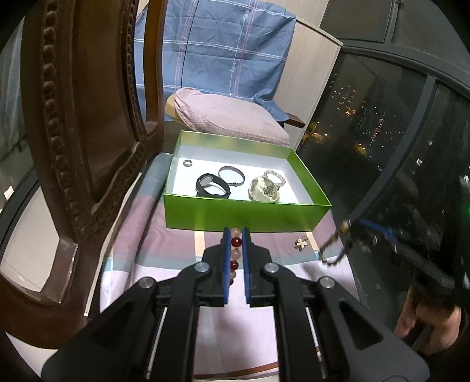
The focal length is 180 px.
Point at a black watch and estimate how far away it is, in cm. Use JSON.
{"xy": [204, 179], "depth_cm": 33.4}
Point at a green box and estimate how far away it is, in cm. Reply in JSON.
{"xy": [186, 211], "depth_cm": 24.0}
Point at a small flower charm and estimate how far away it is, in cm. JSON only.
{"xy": [301, 243], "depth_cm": 28.7}
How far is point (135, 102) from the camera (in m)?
0.205
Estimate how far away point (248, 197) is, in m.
0.359
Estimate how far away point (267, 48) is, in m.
0.817
